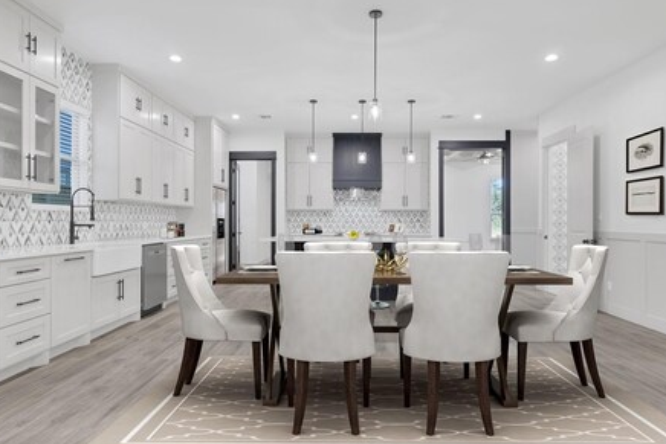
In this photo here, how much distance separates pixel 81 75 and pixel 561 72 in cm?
519

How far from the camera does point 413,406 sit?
293 cm

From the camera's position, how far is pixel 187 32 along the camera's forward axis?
4.66 m

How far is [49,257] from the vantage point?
385 centimetres

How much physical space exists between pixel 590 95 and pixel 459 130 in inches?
121

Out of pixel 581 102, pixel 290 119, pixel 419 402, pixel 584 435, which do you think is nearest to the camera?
pixel 584 435

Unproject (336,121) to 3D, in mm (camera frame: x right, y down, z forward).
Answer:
(68, -1656, 8579)

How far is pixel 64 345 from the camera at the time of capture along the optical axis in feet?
13.8

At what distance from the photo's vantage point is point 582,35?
4.62 m

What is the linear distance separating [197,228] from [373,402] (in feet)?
19.3

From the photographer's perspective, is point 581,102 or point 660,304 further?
point 581,102

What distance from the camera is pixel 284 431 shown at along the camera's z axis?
258cm

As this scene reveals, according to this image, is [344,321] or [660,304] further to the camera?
[660,304]

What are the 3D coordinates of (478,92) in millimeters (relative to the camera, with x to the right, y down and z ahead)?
(1891, -1678, 6705)

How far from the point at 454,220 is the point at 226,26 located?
27.0 feet

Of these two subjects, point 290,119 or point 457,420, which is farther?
point 290,119

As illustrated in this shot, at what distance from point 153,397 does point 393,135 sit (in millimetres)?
7468

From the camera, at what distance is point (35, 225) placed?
4.65 m

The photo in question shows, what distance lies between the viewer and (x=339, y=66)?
5593 mm

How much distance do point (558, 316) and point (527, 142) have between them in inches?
279

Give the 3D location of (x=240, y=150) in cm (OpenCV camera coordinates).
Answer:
(-166, -129, 945)

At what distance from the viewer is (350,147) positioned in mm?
9646

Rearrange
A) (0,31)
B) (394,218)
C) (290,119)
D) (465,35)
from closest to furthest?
1. (0,31)
2. (465,35)
3. (290,119)
4. (394,218)
